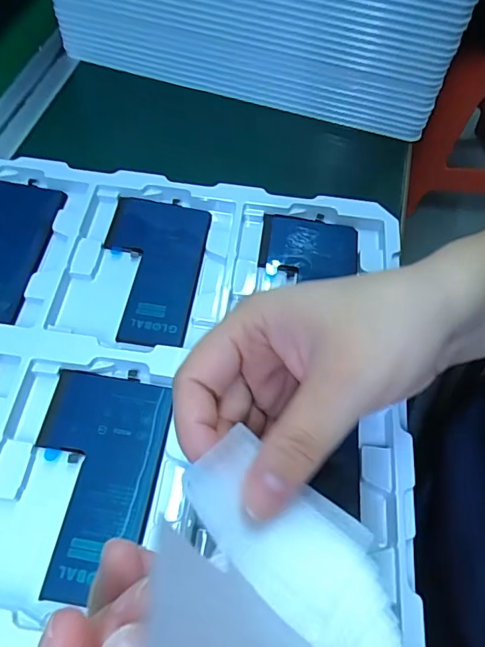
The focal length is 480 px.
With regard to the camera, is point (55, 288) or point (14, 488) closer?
point (14, 488)

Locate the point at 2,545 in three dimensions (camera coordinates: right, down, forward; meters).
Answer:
(-0.114, 0.105, 0.227)

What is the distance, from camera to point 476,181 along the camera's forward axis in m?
1.213

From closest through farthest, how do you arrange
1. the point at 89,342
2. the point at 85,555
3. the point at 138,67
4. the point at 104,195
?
the point at 85,555 → the point at 89,342 → the point at 104,195 → the point at 138,67

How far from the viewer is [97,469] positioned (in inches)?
9.60

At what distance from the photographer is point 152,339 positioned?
28.3 cm

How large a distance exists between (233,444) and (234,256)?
156mm

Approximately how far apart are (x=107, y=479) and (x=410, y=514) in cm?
15.3

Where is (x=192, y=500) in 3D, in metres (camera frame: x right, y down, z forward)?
(-0.016, 0.057, 0.154)

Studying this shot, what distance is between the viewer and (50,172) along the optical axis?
0.335 m

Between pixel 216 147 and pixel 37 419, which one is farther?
pixel 216 147

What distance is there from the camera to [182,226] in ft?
1.054

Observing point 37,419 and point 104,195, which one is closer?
point 37,419

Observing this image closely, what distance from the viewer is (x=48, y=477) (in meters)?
0.241

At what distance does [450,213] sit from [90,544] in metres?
1.309

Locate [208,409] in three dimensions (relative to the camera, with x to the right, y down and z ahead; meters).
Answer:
(-0.013, 0.032, 0.180)

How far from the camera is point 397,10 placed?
29.7 cm

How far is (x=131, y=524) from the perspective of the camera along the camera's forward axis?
0.757ft

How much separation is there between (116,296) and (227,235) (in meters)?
0.084

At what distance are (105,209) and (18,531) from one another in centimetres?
20.8

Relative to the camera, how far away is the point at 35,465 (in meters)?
0.243

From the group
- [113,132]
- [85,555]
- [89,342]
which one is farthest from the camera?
[113,132]

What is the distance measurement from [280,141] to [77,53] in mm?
220
